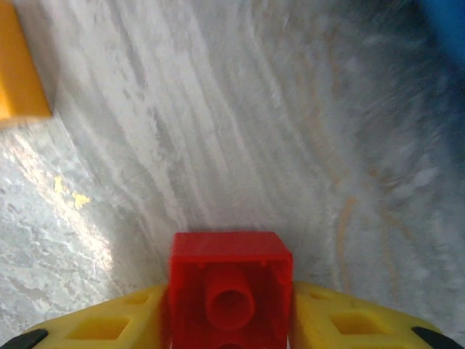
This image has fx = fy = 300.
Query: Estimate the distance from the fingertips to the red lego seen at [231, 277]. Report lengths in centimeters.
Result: 1.9
